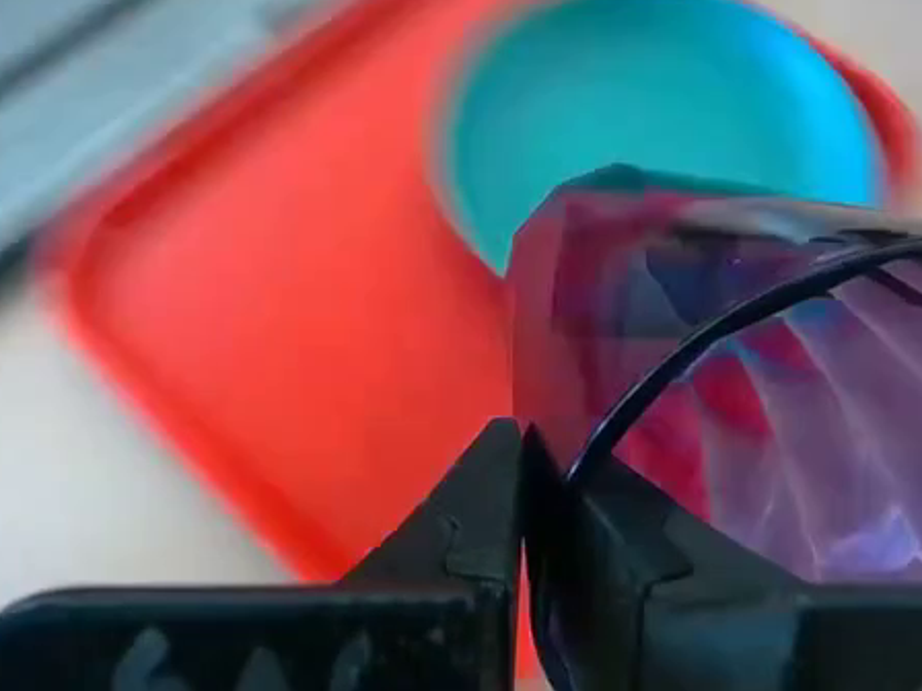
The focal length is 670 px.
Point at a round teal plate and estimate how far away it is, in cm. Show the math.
Pixel: (643, 75)
Edges: (446, 148), (838, 76)
Apparent size = √((838 - 446)² + (148 - 76)²) = 399 px
Physical size ≈ 24.3 cm
Depth = focal length · physical size / apparent size = 670 · 24.3 / 399 = 40.8 cm
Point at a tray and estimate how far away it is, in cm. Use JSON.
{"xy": [278, 297], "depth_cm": 39.2}
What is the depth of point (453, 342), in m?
0.384
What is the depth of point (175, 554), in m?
0.342
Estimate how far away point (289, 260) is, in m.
0.401
